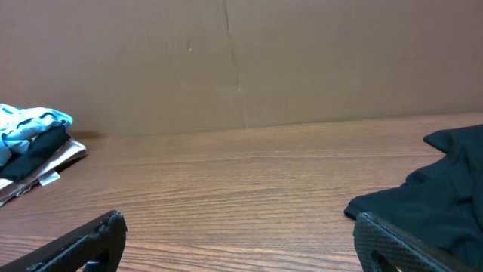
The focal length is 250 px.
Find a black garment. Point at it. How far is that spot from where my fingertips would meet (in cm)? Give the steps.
Where the fingertips would meet: pixel (238, 225), depth ≈ 9.5 cm
Black garment: pixel (24, 163), depth ≈ 51.4 cm
Ahead = object depth − fingertip depth = 51.4 − 9.5 = 41.9 cm
Right of the fingertips ≈ -45.5 cm
Down from the fingertips ≈ 2.6 cm
Distance = √(ahead² + right² + down²) = √(41.9² + (-45.5)² + 2.6²) = 61.9 cm
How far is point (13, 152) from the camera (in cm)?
51.4
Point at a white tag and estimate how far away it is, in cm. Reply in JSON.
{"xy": [50, 176], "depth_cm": 56.4}
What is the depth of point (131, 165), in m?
0.56
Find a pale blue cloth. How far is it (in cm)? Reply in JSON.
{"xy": [24, 122], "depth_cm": 55.8}
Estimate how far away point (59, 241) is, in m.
0.07
